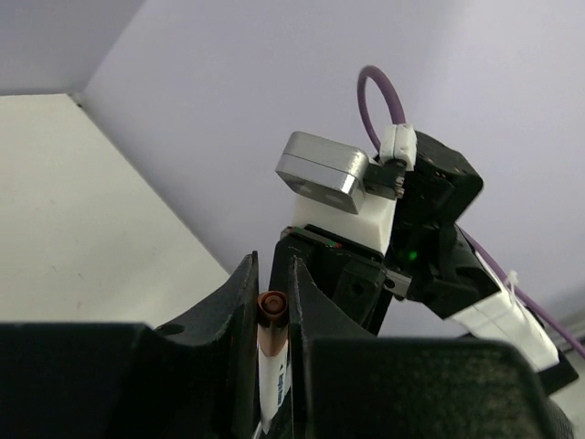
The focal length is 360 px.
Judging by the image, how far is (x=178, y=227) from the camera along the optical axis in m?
0.75

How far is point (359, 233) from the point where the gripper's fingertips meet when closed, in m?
0.07

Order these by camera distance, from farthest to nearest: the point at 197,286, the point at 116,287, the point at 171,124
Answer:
the point at 171,124 → the point at 197,286 → the point at 116,287

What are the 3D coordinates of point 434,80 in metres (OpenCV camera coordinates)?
(0.252, -0.248, 0.624)

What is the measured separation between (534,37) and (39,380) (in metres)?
0.75

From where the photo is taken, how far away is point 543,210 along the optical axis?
2.178 ft

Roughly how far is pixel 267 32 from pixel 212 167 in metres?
0.29

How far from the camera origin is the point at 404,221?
0.26 m

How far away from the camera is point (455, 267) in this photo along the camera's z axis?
28.2cm

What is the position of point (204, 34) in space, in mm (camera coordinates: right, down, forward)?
(-166, -357, 677)

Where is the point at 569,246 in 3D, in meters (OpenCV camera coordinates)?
(0.534, 0.047, 0.677)

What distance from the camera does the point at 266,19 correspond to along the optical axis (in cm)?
64.5

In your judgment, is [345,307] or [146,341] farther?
[345,307]

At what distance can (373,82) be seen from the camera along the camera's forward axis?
0.64m

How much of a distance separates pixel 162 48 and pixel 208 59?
10.0cm

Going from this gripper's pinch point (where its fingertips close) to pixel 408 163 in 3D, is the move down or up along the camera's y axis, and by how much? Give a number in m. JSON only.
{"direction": "up", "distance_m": 0.047}

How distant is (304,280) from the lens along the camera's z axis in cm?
11.3

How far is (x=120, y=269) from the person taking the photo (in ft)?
1.91

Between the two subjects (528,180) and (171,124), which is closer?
(528,180)

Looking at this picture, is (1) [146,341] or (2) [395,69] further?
(2) [395,69]

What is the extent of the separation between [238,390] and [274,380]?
0.09 metres

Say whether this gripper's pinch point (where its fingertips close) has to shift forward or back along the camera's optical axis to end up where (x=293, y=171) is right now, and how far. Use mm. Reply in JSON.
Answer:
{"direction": "forward", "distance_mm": 24}

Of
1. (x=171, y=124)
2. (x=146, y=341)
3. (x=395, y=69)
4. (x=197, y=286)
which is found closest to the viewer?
(x=146, y=341)

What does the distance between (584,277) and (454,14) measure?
0.56m

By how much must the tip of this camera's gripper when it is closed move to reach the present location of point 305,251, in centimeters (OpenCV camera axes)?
(1.4, -0.1, 4.8)

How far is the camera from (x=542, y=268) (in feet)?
2.30

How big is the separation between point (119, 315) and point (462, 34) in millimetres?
711
